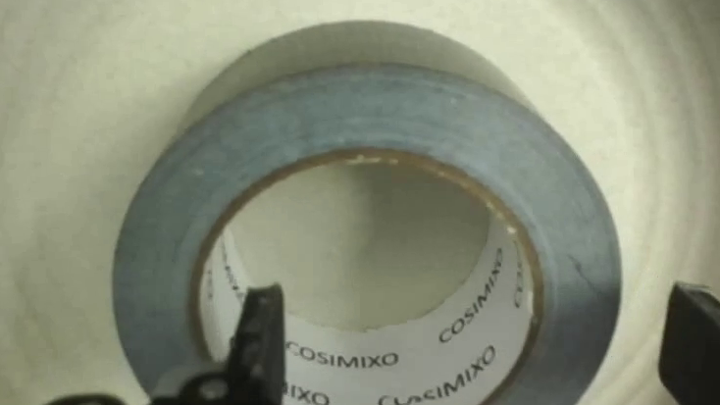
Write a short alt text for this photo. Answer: Roll of tape between dark gripper fingers
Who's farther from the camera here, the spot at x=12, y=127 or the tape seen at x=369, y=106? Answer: The spot at x=12, y=127.
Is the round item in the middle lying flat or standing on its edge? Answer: Lying flat
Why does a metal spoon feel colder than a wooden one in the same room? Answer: Metal conducts heat away from your hand faster than wood does.
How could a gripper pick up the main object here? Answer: Put one finger inside the hole and one outside, then pinch the ring wall and lift.
